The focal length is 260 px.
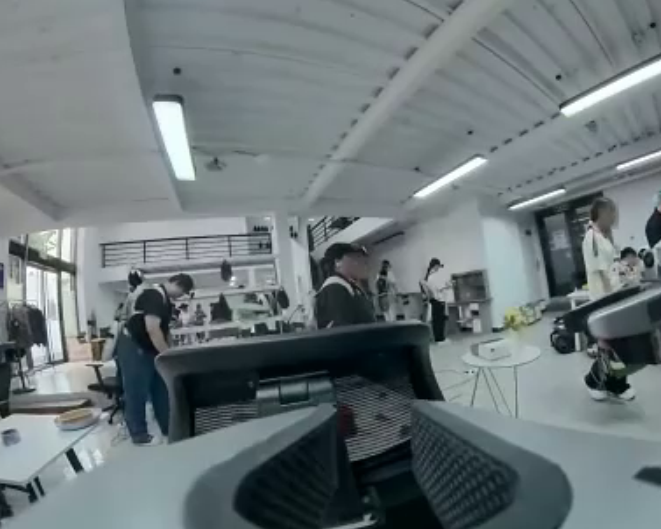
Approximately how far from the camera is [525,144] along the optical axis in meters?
2.773

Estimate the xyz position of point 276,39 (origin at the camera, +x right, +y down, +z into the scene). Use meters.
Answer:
(-0.412, -1.521, 1.494)

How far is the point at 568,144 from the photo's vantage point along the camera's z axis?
272.8cm

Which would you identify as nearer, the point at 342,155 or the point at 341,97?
the point at 341,97

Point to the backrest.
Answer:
(305, 368)

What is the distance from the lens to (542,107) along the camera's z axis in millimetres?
2087

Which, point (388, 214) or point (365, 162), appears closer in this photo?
point (365, 162)

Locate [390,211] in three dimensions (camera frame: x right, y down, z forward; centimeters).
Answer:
(108.6, -99.4, 473.7)

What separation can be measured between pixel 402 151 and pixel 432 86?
1159 mm

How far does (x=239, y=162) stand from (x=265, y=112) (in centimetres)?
95.8

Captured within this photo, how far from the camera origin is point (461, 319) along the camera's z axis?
4751 millimetres

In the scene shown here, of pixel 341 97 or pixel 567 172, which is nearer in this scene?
pixel 341 97

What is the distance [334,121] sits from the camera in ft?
8.222

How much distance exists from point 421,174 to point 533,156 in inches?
71.35

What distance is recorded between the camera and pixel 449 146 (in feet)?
9.891

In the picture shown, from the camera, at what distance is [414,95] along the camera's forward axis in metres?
2.116

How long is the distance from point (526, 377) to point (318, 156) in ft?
11.473

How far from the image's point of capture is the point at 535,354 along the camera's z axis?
4.159 feet
